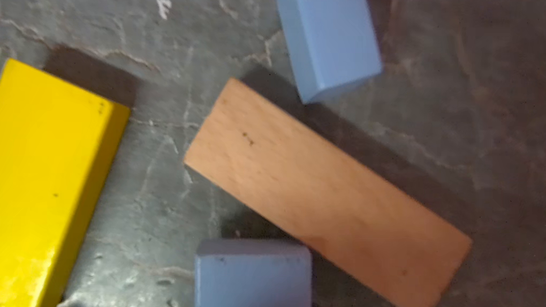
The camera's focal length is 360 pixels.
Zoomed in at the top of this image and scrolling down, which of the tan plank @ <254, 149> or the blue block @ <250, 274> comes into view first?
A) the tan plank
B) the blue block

A

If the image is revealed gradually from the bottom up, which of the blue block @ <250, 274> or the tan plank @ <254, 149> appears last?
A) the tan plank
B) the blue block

A

